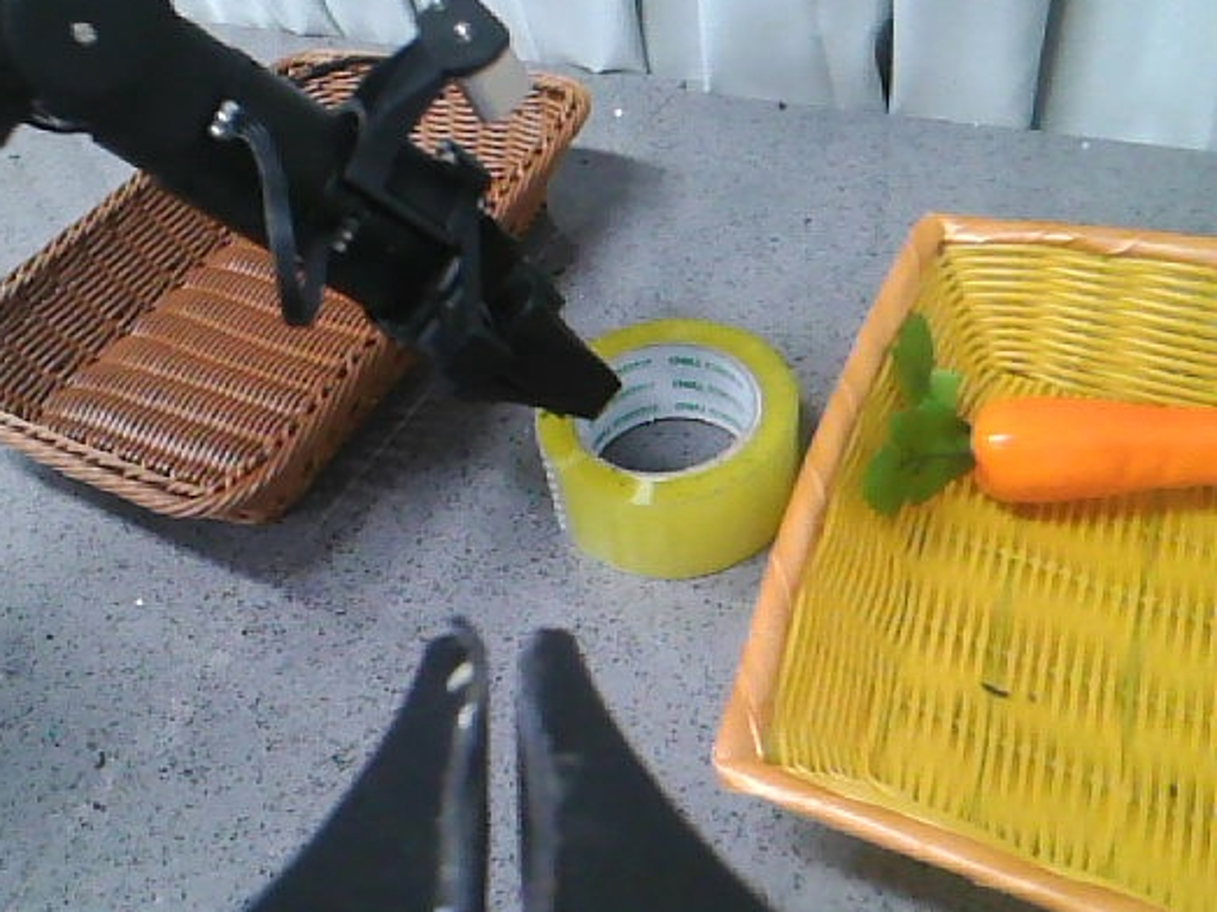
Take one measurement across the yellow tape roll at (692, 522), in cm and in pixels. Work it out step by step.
Actual size ≈ 12.0 cm
Edge pixels: (667, 319), (667, 578)
Size in the image = 578 - 319 = 259 px
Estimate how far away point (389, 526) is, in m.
0.53
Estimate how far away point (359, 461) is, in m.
0.56
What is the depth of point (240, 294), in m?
0.66
